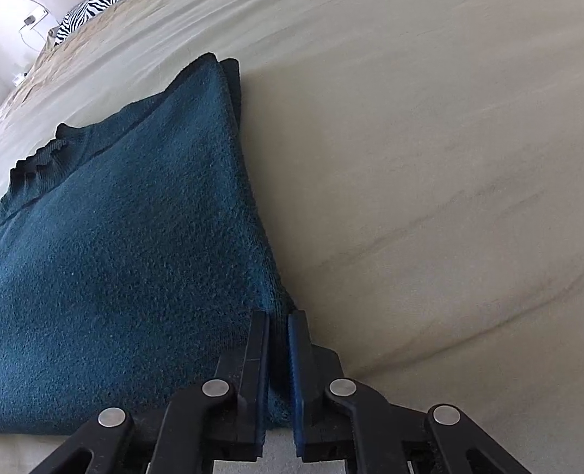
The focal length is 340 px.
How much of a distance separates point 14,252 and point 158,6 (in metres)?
0.635

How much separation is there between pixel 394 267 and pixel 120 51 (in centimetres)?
56.9

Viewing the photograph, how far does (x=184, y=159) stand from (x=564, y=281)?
211mm

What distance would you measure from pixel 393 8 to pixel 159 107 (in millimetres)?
225

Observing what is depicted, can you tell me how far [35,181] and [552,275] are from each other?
1.490 ft

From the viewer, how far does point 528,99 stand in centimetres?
15.0

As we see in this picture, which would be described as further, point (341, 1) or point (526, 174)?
point (341, 1)

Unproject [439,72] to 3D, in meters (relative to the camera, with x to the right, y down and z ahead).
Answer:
(0.096, -0.106, 0.184)

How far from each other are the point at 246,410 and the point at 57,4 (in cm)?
202.0

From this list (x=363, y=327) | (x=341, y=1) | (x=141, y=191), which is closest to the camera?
(x=363, y=327)

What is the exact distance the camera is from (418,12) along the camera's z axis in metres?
0.227

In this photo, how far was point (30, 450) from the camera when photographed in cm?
13.7

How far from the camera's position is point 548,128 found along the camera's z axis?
0.452 feet

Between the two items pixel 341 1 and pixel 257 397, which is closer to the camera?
pixel 257 397

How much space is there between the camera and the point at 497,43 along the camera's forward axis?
18.1 cm

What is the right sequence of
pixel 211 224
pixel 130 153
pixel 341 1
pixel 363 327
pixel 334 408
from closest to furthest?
pixel 334 408 < pixel 363 327 < pixel 211 224 < pixel 130 153 < pixel 341 1

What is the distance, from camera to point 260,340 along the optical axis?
0.332ft

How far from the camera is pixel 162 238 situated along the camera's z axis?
0.165 m

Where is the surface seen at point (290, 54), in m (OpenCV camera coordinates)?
(0.000, -0.151, 0.249)

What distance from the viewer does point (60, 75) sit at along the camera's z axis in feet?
1.998

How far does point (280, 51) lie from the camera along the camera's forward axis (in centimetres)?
25.8

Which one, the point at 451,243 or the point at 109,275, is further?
the point at 109,275

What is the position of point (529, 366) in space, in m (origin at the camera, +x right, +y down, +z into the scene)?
(0.090, 0.049, 0.097)
